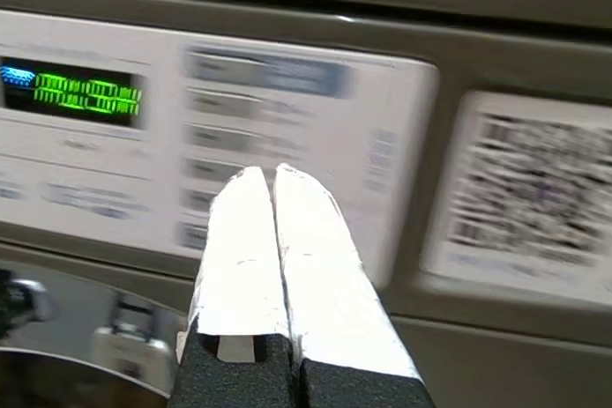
[INFO] the display near (93, 95) width across (cm): 2.3
